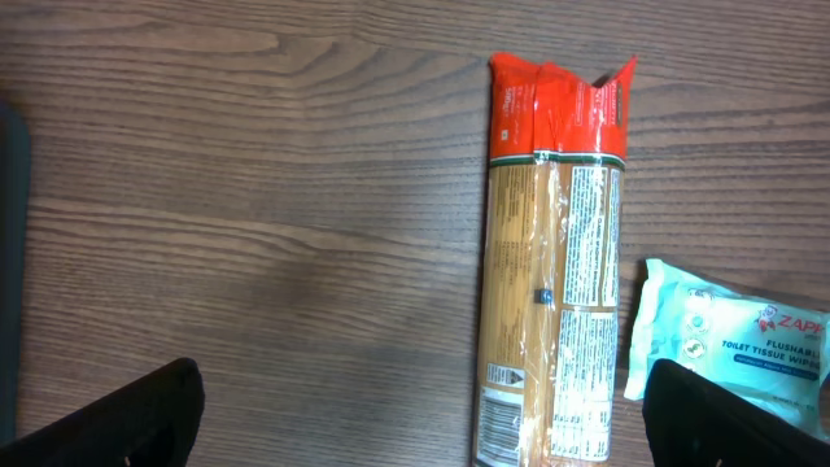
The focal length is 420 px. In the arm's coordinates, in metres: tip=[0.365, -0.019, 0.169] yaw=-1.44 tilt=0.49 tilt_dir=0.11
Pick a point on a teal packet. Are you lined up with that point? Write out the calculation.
Teal packet: at (745, 339)
Where the gripper would land: (413, 295)
Error right in the image ~ 0.206 m
Error up in the image ~ -0.025 m
Image right, in the arm's axes = (cos(yaw), sin(yaw)) = (cos(-1.44), sin(-1.44)) = (0.130, -0.991)
Image up, in the arm's axes = (-sin(yaw), cos(yaw)) = (0.991, 0.130)
Move = error right * image right + error up * image up = 0.206 * (0.130, -0.991) + (-0.025) * (0.991, 0.130) = (0.002, -0.207) m
New position = tip + move = (0.365, -0.019) + (0.002, -0.207) = (0.367, -0.226) m
Length of the move = sqrt(0.002**2 + (-0.207)**2) = 0.207 m
Lined up (within 0.02 m)? 0.207 >= 0.02, so no
